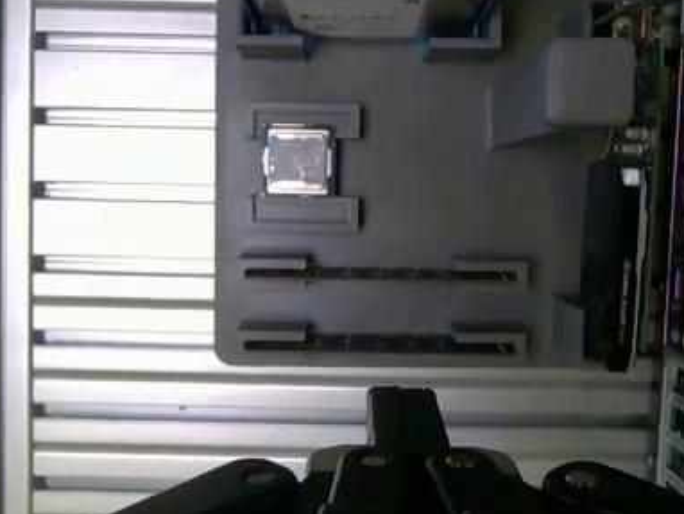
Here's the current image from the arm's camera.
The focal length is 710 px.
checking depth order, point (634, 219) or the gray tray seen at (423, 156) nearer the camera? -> The nearer one is point (634, 219).
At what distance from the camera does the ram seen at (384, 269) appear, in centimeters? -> Depth: 37.1 centimeters.
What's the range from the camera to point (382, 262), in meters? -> 0.371 meters or so.
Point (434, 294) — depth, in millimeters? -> It's about 373 millimeters away.
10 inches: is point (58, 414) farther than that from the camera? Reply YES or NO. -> YES.
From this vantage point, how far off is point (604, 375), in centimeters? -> Maybe 38.4 centimeters.
